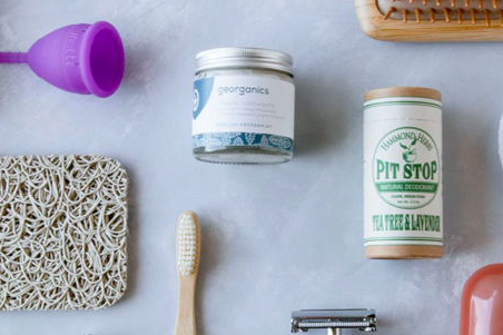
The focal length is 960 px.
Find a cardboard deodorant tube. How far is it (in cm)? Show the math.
Position in the image: (403, 174)
Edges: (403, 87), (403, 258)
Apparent span = 258 - 87 = 171 px
True span ≈ 8.9 cm
Distance = focal length * true span / apparent span = 960 * 8.9 / 171 = 50.0 cm
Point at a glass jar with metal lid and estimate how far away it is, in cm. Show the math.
Position in the image: (244, 107)
Edges: (243, 163), (245, 48)
Apparent span = sqrt((245 - 243)^2 + (163 - 48)^2) = 115 px
True span ≈ 5.9 cm
Distance = focal length * true span / apparent span = 960 * 5.9 / 115 = 49.3 cm
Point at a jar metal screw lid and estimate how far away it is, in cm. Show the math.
Position in the image: (244, 59)
Edges: (197, 58), (292, 60)
Apparent span = sqrt((292 - 197)^2 + (60 - 58)^2) = 95 px
True span ≈ 4.9 cm
Distance = focal length * true span / apparent span = 960 * 4.9 / 95 = 49.5 cm
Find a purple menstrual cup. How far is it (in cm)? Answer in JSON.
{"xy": [76, 58], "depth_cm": 50.1}
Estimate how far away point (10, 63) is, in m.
0.539
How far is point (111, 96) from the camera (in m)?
0.536
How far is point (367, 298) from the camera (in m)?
0.526
